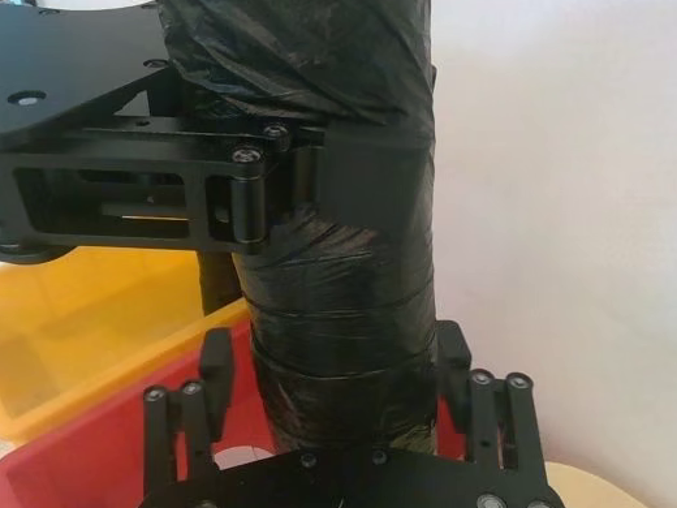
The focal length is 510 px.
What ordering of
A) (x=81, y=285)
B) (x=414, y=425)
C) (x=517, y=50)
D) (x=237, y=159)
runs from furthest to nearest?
(x=81, y=285), (x=517, y=50), (x=414, y=425), (x=237, y=159)

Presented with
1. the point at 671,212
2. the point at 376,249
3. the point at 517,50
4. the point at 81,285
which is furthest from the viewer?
the point at 81,285

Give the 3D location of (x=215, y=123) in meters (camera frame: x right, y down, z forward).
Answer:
(-0.025, -0.026, 0.101)

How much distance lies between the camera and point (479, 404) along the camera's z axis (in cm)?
14.2

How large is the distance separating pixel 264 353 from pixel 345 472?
3.2 cm

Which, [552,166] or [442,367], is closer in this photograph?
[442,367]

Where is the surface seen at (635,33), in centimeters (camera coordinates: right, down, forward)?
(11.3, -8.4, 19.8)

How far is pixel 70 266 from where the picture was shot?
0.433 m

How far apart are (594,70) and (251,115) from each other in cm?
17.5

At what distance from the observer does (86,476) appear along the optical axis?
301 millimetres

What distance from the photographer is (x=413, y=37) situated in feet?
0.316

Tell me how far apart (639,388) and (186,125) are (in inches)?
9.86

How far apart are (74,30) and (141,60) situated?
2.7 centimetres

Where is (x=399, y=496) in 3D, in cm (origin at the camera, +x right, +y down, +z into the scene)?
(1.2, 5.0, 10.6)

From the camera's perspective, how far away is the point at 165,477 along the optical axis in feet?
0.403

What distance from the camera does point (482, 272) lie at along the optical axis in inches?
11.75

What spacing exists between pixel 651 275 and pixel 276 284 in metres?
0.195

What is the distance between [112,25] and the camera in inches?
4.59

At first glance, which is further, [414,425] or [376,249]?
[414,425]

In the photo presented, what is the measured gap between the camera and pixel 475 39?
0.249 meters

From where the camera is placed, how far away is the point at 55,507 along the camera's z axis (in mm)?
292

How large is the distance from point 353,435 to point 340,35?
0.091m

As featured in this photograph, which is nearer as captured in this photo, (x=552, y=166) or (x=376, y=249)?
(x=376, y=249)
